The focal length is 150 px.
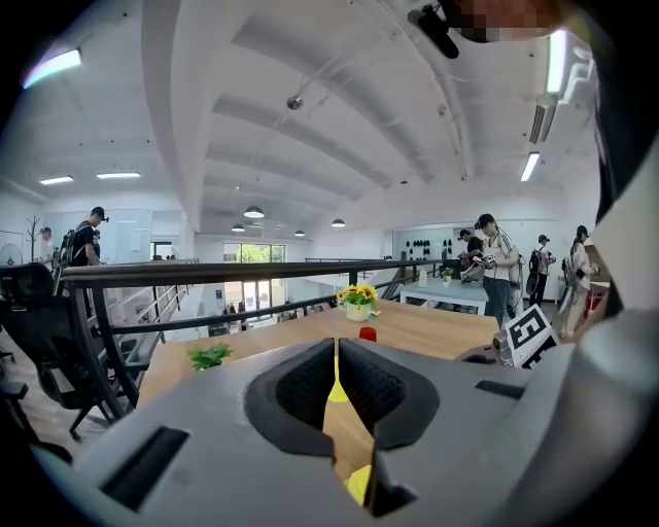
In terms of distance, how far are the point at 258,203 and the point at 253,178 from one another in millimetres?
1606

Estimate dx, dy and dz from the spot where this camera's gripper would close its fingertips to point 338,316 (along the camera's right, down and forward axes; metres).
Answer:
(0.017, 0.209, 0.632)

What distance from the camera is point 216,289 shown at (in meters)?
5.87

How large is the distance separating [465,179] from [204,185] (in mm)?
7852

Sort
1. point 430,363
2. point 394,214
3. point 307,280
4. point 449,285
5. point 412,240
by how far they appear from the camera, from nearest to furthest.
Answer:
1. point 430,363
2. point 449,285
3. point 394,214
4. point 412,240
5. point 307,280

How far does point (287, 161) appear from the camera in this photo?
12.163 ft

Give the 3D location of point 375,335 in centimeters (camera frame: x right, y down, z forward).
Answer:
(12.3, 21.0, 42.5)

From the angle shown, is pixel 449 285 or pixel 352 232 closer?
pixel 449 285

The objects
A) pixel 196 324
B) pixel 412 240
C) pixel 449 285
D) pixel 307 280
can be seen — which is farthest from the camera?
pixel 307 280

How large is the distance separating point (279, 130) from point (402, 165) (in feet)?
10.88

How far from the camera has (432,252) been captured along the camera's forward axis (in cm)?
542.0

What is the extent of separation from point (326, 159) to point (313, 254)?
168.15 inches

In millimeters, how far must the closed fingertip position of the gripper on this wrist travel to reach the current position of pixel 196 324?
730

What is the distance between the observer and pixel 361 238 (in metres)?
6.14

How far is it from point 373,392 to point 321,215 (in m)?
7.22

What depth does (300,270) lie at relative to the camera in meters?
0.81

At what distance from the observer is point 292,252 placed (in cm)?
648.0

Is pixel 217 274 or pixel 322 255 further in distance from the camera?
pixel 322 255

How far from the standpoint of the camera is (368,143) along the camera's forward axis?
310.3 centimetres

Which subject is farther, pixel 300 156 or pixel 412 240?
pixel 412 240

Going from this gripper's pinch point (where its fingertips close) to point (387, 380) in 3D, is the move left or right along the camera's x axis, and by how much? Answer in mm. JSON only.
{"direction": "right", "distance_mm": 18}

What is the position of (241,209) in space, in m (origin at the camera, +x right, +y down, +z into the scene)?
(-3.742, -2.201, 5.664)

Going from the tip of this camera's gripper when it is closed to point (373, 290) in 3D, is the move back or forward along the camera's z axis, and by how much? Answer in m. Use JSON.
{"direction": "forward", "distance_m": 0.615}

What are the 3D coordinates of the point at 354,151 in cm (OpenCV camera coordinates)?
(55.2, -285.6, 348.0)

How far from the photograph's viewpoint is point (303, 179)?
4470 millimetres

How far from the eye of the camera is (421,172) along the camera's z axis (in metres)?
3.77

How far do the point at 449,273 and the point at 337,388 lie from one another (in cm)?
202.7
